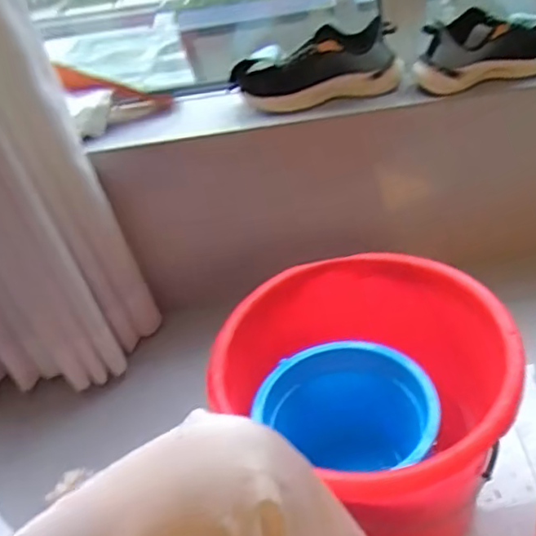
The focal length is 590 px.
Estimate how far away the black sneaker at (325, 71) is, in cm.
99.4
